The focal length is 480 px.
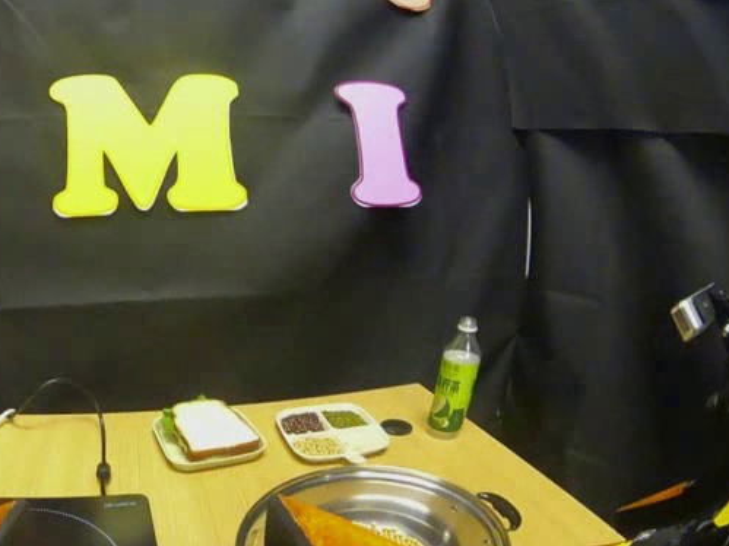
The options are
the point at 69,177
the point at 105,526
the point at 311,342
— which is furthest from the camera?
the point at 311,342

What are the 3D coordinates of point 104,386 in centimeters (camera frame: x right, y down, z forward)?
(-47.5, 24.4, 74.6)

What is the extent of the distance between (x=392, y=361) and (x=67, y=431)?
27.46 inches

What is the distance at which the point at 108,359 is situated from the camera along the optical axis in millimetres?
749

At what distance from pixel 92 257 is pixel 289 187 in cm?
41.4

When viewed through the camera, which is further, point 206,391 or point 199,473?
point 206,391

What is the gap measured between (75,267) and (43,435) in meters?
0.349

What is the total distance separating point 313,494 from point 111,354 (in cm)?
51.6

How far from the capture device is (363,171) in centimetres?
97.0

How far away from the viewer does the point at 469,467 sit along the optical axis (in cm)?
60.3

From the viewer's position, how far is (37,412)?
2.155ft

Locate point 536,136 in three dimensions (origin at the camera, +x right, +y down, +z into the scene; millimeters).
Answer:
(480, -386, 1111)

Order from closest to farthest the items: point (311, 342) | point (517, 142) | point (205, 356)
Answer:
point (205, 356) → point (311, 342) → point (517, 142)

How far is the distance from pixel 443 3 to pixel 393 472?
1.226m

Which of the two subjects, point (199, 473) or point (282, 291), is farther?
point (282, 291)

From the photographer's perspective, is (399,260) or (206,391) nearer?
(206,391)

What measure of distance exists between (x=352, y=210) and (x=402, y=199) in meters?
0.128

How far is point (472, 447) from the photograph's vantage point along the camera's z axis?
666mm

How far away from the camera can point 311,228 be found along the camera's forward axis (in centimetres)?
93.4

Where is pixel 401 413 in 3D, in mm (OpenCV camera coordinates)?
(76, 265, 775)

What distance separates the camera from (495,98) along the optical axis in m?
1.134

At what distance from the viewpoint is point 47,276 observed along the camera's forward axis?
681 mm

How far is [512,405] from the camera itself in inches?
44.48
